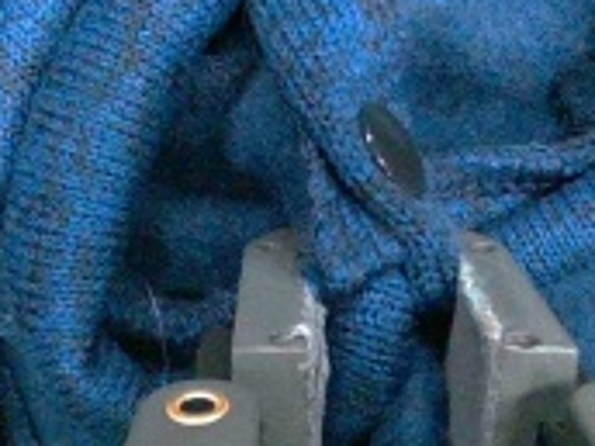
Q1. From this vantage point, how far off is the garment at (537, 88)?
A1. Around 0.112 m.

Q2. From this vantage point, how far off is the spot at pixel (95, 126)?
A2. Around 0.090 m.

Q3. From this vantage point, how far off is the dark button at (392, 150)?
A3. Around 0.095 m.

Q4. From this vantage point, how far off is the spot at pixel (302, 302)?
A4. Around 0.088 m.

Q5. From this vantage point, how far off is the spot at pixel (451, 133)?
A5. Around 0.112 m.

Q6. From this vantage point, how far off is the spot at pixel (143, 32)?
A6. Around 0.089 m.

